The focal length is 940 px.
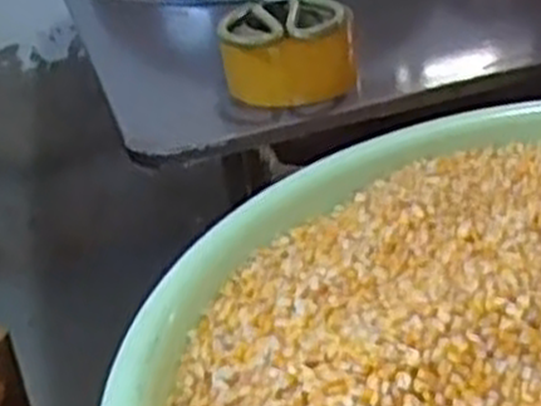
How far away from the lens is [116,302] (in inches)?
70.22

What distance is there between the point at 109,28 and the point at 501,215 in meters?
0.737

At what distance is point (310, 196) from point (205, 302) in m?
0.131

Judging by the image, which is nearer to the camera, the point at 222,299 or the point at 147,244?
the point at 222,299

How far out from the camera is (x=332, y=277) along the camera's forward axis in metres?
0.628

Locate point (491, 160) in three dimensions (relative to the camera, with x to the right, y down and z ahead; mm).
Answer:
(182, -35, 764)

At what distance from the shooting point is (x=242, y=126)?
79.9 cm

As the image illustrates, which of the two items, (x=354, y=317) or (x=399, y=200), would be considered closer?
(x=354, y=317)

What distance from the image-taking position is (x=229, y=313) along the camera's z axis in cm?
65.9

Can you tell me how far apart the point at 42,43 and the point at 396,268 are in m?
1.266

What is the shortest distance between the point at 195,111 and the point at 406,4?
0.323 m

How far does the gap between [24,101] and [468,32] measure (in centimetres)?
89.1

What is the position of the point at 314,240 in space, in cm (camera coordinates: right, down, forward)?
(3.3, 2.8, 70.5)

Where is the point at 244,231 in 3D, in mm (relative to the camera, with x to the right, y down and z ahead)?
(-20, 22, 717)

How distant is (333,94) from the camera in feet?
2.733

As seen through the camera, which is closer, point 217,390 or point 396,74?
point 217,390

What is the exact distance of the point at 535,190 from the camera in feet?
2.293

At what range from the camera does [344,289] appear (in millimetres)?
617

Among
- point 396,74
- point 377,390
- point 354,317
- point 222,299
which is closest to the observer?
point 377,390

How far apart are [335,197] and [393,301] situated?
0.197m

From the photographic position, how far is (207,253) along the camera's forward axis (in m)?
0.690

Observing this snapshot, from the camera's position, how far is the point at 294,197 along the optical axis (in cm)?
75.0

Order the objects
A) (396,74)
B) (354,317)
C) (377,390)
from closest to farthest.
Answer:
(377,390), (354,317), (396,74)
